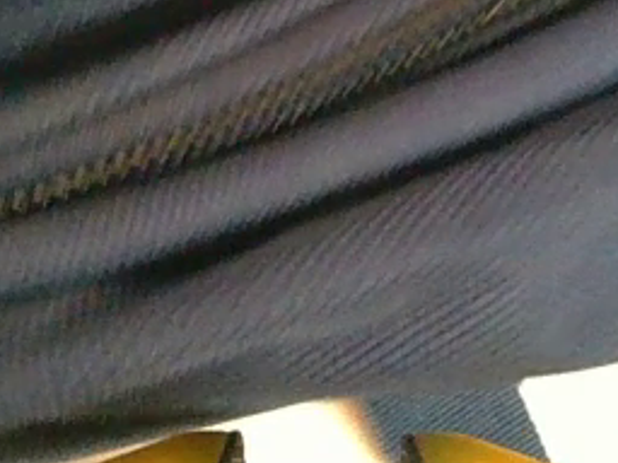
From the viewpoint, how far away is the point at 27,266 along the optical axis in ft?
0.287

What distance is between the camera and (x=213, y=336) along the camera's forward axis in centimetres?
8.9

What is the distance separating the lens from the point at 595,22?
8.7 centimetres

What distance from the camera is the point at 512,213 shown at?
0.091 metres

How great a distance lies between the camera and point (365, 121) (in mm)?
88

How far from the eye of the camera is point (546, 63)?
8.7cm

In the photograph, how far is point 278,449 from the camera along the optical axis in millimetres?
157

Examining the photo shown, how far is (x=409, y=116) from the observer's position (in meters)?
0.088

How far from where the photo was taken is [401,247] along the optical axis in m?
0.090
